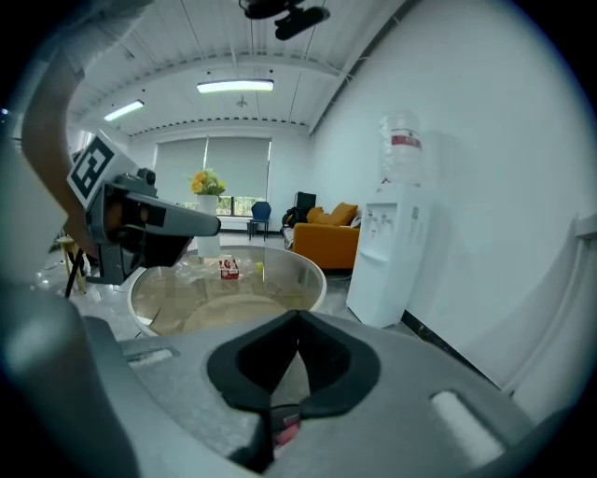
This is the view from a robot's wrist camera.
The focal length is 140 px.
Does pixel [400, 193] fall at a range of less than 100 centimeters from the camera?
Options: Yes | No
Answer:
Yes
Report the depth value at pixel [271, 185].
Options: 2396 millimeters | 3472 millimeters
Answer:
3472 millimeters
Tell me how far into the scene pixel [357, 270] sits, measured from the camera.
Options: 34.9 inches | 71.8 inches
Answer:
34.9 inches
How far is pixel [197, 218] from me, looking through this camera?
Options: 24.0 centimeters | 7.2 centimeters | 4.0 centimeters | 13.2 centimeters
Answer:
13.2 centimeters
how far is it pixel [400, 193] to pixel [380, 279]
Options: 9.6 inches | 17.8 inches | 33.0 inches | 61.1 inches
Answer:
17.8 inches
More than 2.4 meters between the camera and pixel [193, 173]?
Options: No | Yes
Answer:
Yes
